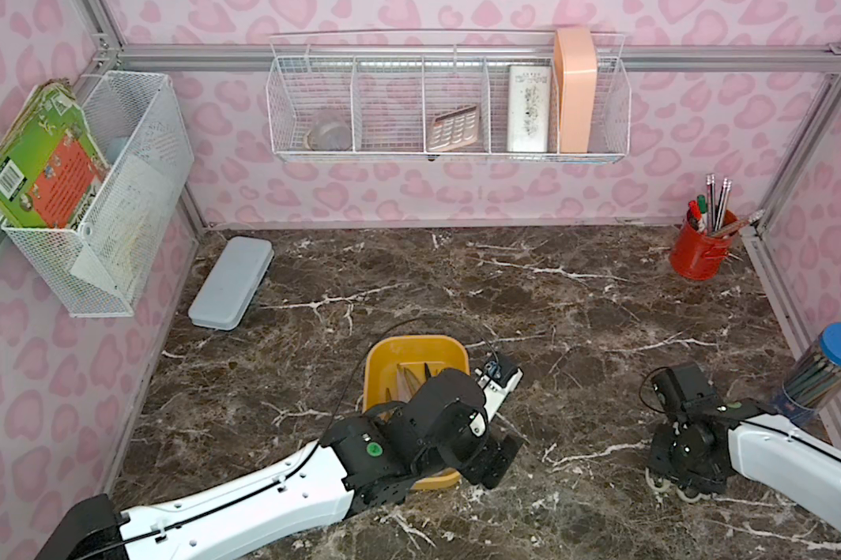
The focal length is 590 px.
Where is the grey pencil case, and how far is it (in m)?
(235, 275), 1.133 m
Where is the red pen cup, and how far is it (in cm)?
(696, 256), 112.9 cm
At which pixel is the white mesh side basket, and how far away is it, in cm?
(80, 177), 79.5 cm
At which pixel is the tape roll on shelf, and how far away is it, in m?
(326, 136), 0.946 m
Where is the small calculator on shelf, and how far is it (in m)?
(461, 126), 0.959 m
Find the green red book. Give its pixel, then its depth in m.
(44, 173), 0.729 m
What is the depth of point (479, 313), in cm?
109.1
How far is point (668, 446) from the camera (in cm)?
82.1
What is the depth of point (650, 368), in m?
1.02
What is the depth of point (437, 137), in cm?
95.9
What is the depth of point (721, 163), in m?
1.16
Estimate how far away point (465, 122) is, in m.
0.97
